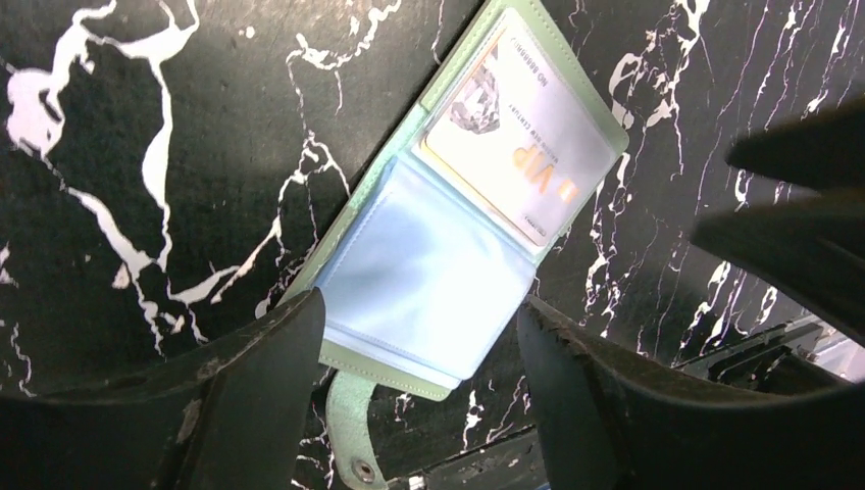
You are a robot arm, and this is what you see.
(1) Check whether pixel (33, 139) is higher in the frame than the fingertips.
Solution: yes
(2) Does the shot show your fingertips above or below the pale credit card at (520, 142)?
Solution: below
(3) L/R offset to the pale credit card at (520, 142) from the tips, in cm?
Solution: right: 4.2
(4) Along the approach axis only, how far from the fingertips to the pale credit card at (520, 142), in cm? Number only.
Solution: 6.8
